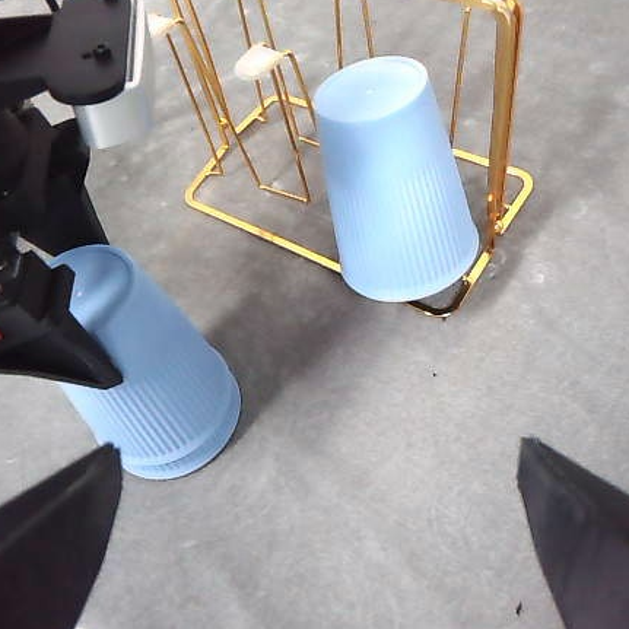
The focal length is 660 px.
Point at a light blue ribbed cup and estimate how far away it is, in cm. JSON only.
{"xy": [406, 234], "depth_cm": 33.2}
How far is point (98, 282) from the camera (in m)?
0.285
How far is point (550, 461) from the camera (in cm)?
10.9
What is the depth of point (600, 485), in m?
0.101
